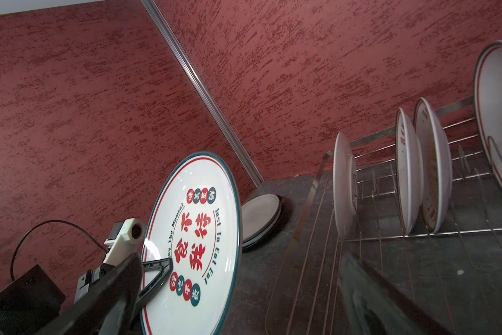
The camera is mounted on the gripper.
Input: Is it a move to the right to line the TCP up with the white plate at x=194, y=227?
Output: no
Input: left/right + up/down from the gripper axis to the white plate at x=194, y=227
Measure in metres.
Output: 0.049 to the left, then 0.096 down
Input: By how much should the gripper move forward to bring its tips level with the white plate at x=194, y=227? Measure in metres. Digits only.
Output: 0.113
